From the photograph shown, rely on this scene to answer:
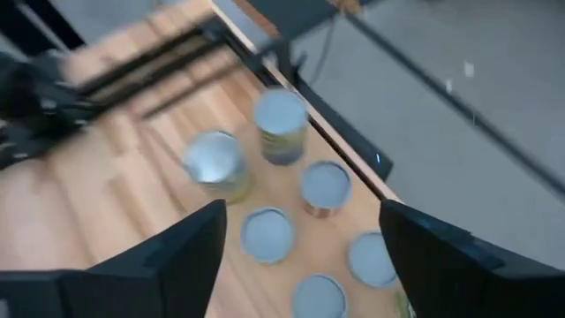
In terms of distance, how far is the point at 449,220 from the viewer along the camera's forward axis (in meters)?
1.28

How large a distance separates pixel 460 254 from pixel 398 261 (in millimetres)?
30

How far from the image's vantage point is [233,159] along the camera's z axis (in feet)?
1.09

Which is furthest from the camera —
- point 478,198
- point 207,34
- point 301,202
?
point 478,198

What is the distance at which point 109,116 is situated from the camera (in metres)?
0.53

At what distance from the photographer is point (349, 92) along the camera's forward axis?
1579 millimetres

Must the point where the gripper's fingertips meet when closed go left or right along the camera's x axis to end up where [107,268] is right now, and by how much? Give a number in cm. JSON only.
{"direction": "left", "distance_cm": 4.6}

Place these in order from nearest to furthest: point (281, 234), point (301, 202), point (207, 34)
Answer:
point (281, 234) < point (301, 202) < point (207, 34)

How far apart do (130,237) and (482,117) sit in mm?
1687

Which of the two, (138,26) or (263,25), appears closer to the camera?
(138,26)

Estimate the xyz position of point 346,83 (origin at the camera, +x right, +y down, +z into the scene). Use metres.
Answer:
(0.366, -0.426, 1.601)

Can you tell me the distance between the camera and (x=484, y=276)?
0.06 metres

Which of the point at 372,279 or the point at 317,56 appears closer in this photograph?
the point at 372,279

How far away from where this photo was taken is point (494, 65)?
5.291ft

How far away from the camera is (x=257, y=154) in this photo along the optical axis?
0.44 meters

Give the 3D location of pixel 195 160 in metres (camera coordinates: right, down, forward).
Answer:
(-0.098, 0.000, 0.334)

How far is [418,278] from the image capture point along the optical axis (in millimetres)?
84

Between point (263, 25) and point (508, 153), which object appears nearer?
point (508, 153)

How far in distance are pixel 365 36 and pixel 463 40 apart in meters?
0.57

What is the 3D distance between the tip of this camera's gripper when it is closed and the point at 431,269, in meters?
0.04

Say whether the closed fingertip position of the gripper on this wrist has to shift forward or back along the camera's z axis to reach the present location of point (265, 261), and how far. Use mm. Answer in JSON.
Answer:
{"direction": "forward", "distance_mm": 213}

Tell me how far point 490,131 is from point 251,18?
1508mm

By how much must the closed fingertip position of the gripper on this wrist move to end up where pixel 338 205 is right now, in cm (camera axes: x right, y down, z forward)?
(5.9, 3.6, 23.9)

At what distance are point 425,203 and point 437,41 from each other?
3.314 feet

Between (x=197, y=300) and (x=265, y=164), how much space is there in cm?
35.6

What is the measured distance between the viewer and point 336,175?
360 millimetres

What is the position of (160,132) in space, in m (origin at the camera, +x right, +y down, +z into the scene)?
(-0.215, -0.048, 0.514)
